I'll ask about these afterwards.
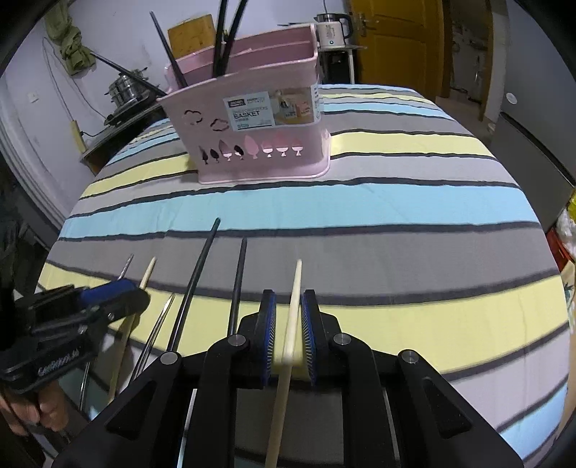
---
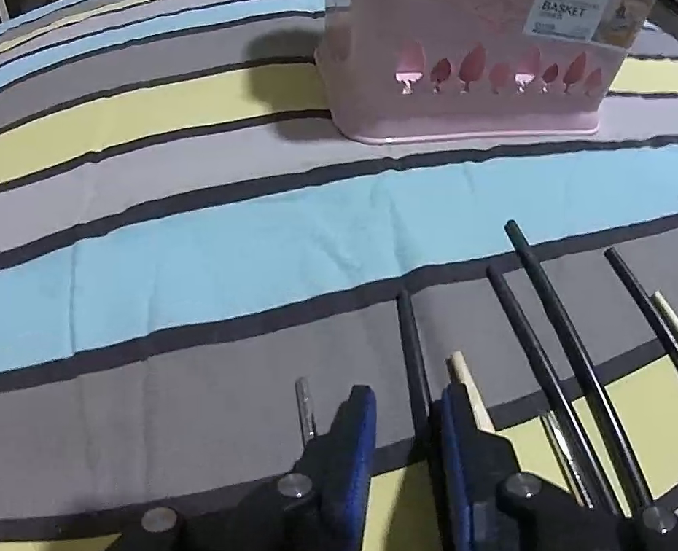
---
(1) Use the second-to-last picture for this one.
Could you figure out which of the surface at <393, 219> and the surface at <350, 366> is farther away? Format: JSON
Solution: {"answer": "surface at <393, 219>"}
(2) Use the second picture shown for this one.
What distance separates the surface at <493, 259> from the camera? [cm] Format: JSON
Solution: {"answer_cm": 15.2}
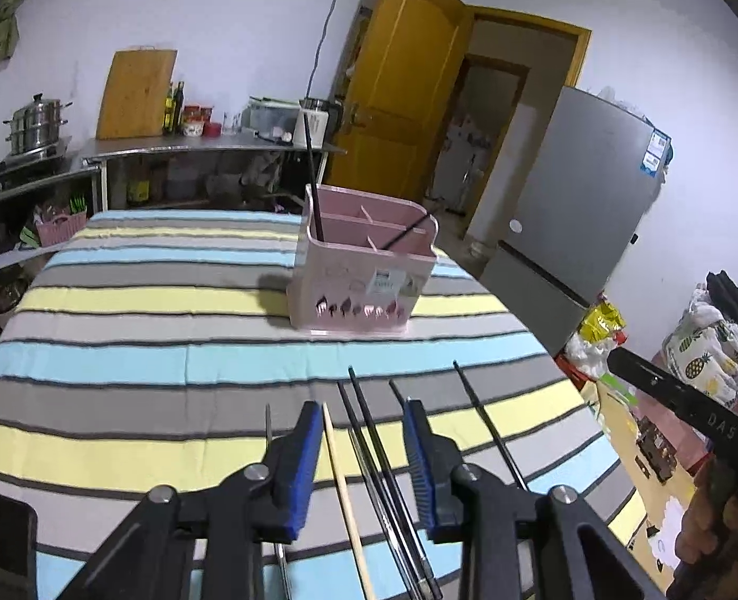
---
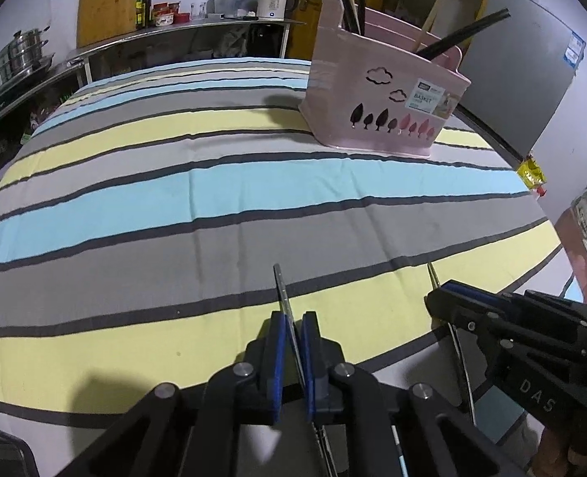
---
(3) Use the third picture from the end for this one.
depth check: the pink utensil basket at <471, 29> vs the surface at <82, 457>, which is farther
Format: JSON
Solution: {"answer": "pink utensil basket at <471, 29>"}
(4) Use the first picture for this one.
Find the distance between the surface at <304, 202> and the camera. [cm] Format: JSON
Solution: {"answer_cm": 17.6}
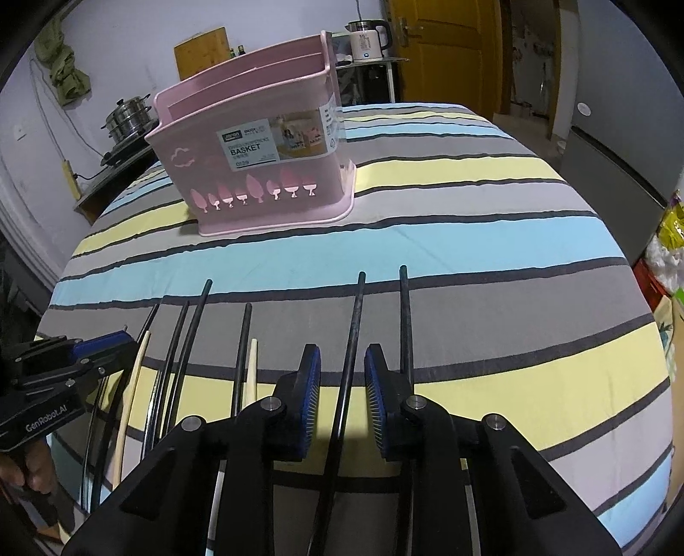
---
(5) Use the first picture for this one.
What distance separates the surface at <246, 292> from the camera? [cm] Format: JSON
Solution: {"answer_cm": 14.1}
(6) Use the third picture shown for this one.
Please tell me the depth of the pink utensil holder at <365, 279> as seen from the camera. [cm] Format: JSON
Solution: {"answer_cm": 33.9}
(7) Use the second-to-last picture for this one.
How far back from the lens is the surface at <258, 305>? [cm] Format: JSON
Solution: {"answer_cm": 12.2}
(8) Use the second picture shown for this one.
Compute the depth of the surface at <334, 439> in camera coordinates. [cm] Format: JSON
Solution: {"answer_cm": 9.2}
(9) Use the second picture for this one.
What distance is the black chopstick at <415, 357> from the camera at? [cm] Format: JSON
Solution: {"answer_cm": 13.2}
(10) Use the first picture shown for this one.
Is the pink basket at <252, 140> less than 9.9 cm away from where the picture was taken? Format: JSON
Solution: {"answer": false}
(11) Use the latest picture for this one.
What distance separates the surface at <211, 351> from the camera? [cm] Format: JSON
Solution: {"answer_cm": 14.0}
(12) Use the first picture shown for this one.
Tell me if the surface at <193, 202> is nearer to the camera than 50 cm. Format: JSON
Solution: {"answer": true}
